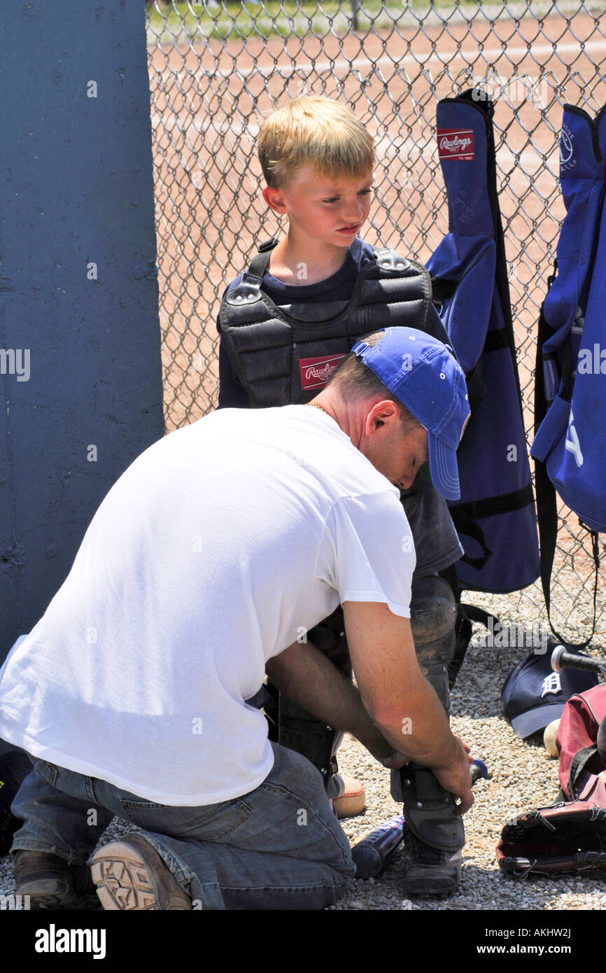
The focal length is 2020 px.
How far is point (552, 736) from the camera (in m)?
6.13
